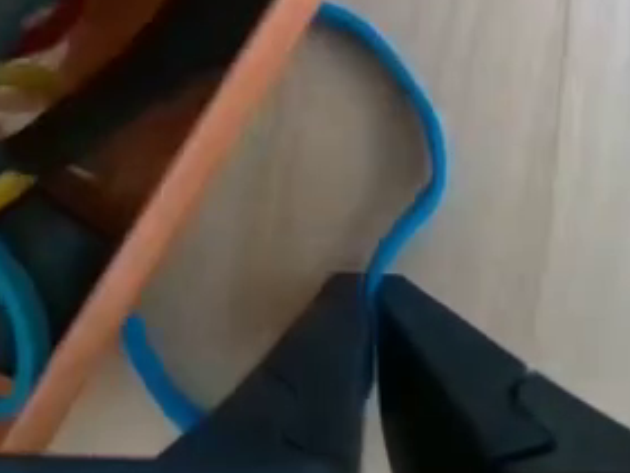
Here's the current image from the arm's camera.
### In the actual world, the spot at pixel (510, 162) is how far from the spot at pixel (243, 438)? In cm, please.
About 6.5cm

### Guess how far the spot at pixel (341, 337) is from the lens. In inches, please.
About 3.3in

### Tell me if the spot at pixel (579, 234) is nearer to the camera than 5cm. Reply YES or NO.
NO

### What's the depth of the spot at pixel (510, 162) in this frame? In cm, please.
About 10.9cm

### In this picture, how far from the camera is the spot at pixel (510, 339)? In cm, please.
About 11.1cm

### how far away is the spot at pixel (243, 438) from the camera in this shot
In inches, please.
About 2.4in

